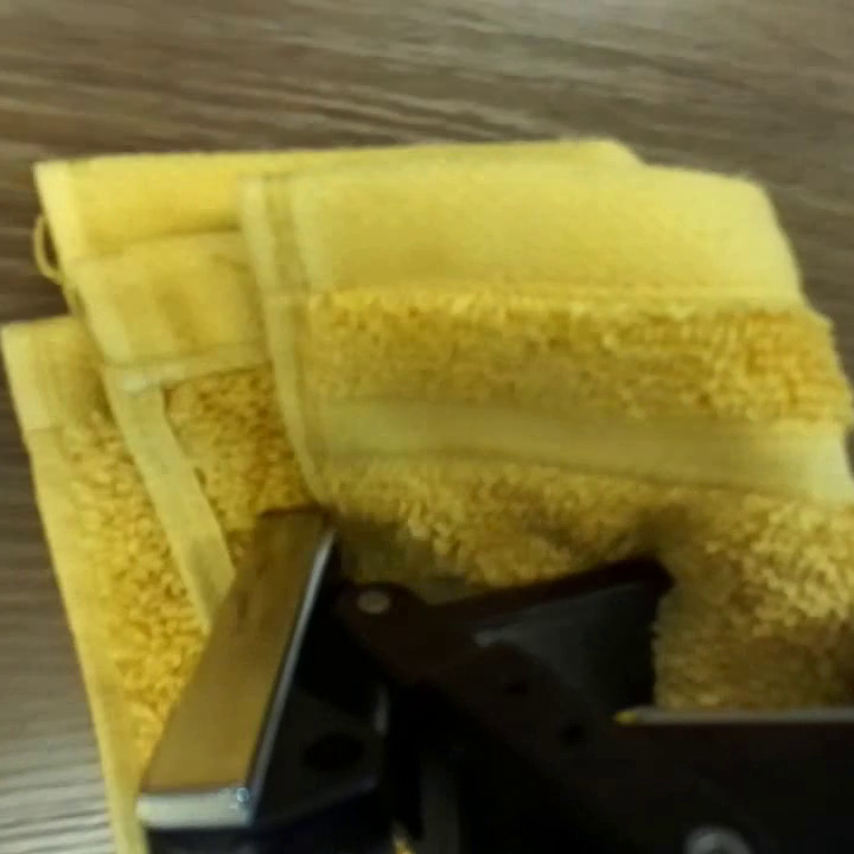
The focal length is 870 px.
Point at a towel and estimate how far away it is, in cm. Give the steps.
Position in the image: (471, 342)
Edge pixels: (42, 517), (833, 350)
Span in the image = sqrt((833 - 42)^2 + (517 - 350)^2) = 808 px
True span: about 11.7 cm
Depth = focal length * true span / span in the image = 870 * 11.7 / 808 = 12.6 cm
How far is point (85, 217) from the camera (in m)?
0.123
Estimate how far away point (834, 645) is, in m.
0.119
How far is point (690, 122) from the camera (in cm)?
15.5
